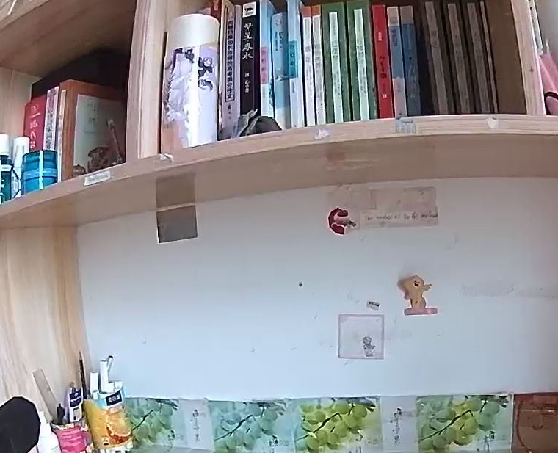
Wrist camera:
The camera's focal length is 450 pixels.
[request] What's the as-the-crow-flies distance from point (87,249) to point (114,185)? Use inches. Answer in JSON.
[reply] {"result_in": 16.1}
[request] i need the depth for point (198,88)
Use inches. Answer in JSON.
[reply] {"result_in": 18.8}
[request] Let me know the depth of point (38,272). Use inches. Answer in JSON.
[reply] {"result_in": 29.4}
[request] Less than 36 inches between the lens and point (147,102)? Answer in JSON.
[reply] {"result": true}
[request] Camera distance of point (87,249)? Use inches. Answer in JSON.
[reply] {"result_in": 33.4}
[request] How far does the camera sit from point (114,185)? Use inches. Answer in JSON.
[reply] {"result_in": 19.6}
[request] Find the distance between point (241,423) and the camera. Use inches. Answer in JSON.
[reply] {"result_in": 28.8}
